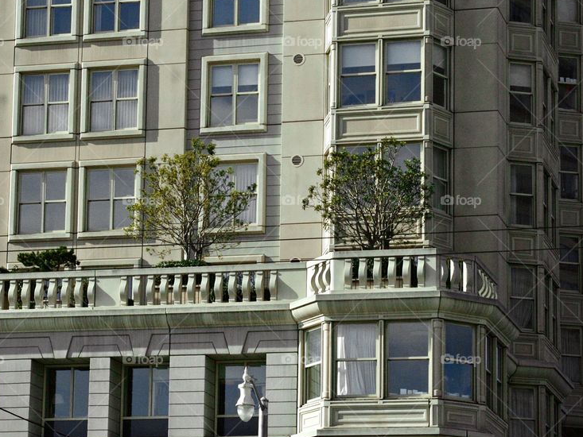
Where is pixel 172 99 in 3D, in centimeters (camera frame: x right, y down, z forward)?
(-382, -380, 5271)

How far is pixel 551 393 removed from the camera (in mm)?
52122

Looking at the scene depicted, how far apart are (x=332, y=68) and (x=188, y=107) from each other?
4.98 meters

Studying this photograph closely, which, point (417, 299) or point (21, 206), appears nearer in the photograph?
point (417, 299)

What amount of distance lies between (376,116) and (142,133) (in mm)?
7617

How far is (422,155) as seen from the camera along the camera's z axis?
50.0 meters

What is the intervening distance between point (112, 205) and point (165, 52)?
5.30 metres

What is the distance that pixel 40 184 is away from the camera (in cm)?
5297

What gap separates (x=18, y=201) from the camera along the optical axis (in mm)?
52910

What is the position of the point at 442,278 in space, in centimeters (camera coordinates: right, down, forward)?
(389, 155, 4242)

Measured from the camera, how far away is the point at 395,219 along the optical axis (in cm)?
4623

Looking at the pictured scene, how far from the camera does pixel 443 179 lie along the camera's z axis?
166 ft

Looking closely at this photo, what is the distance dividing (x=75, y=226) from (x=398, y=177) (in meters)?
11.4

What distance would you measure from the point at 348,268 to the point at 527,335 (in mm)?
10360

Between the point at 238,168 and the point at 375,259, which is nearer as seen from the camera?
the point at 375,259

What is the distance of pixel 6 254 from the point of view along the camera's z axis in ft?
172

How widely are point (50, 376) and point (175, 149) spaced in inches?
376

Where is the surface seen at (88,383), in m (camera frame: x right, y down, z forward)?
(-5.57, 4.53, 45.23)

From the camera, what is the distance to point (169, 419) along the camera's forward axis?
144 ft

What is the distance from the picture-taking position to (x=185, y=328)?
1750 inches

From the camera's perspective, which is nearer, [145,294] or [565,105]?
[145,294]
